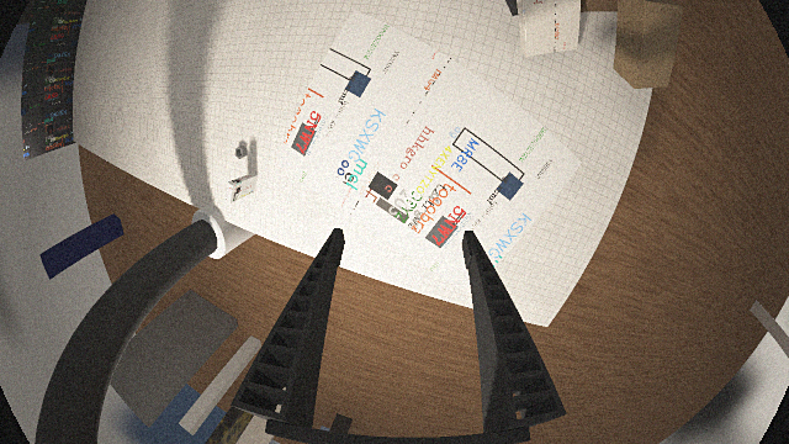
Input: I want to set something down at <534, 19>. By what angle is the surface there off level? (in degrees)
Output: 48 degrees
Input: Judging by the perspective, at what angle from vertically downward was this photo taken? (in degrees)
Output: 25 degrees
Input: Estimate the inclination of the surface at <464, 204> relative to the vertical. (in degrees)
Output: 90 degrees
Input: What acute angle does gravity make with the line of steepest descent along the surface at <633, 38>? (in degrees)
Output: 0 degrees
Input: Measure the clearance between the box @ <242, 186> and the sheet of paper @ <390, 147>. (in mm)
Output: 36 millimetres
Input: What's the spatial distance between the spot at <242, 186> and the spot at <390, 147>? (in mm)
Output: 195 millimetres
